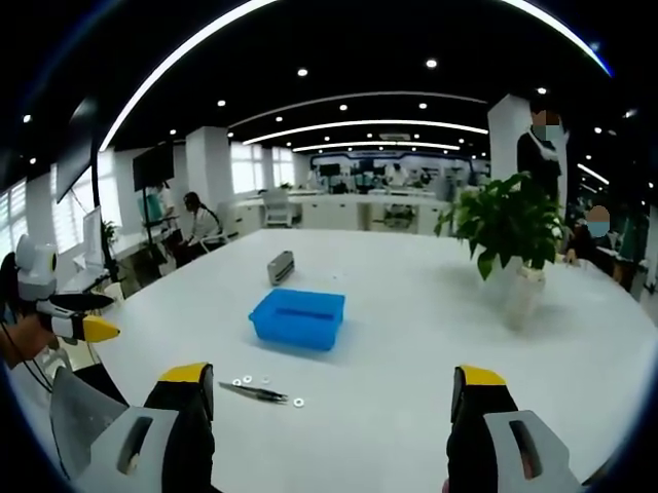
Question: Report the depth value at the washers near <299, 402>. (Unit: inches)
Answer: 10.6 inches.

